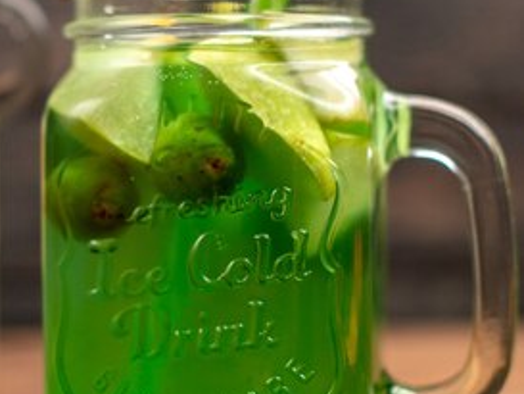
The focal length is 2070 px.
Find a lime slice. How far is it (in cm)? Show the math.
Pixel: (273, 104)
Endpoints: (210, 47), (334, 191)
Size in the image = sqrt((334 - 210)**2 + (191 - 47)**2) = 190 px
Real size ~ 4.1 cm
Distance from the camera = focal length * real size / size in the image = 2070 * 4.1 / 190 = 44.7 cm
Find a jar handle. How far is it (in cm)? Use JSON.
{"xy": [490, 264], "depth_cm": 48.4}
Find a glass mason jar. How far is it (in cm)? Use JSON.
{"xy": [240, 248], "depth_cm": 45.2}
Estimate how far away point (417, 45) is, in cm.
72.9
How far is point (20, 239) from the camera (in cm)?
72.1
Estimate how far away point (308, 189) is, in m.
0.453
